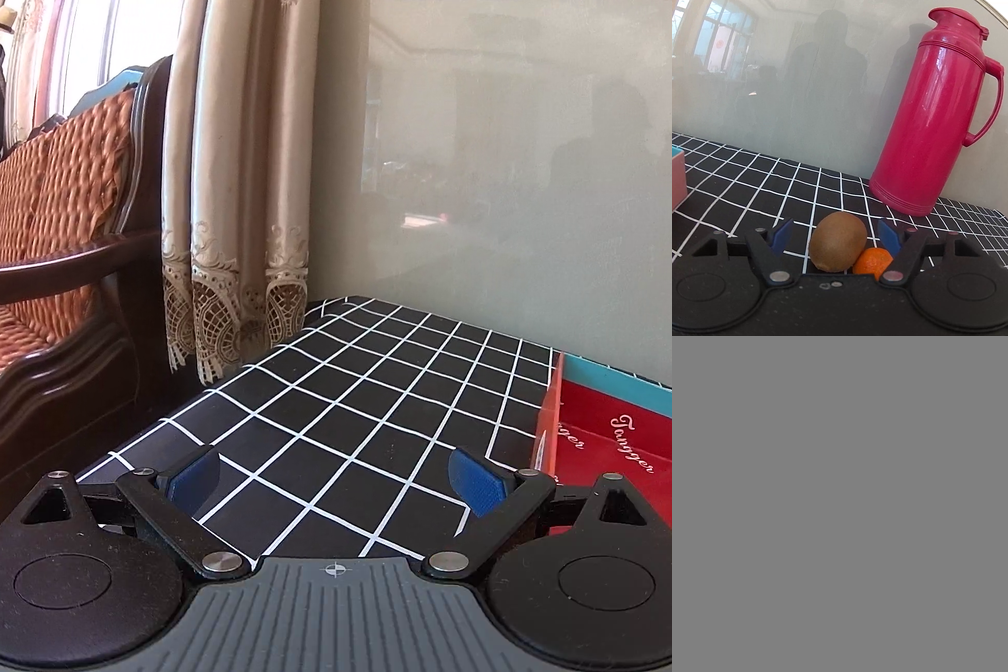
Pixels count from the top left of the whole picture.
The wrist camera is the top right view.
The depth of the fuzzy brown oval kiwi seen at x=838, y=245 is fifteen centimetres.
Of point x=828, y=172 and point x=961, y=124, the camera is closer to point x=961, y=124.
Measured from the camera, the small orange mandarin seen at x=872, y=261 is fourteen centimetres away.
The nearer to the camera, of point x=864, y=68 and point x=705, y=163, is point x=705, y=163.
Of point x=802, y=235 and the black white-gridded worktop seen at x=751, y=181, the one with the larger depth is the black white-gridded worktop seen at x=751, y=181.
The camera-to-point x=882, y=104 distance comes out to thirty-five centimetres.
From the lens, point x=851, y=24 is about twenty-nine centimetres away.
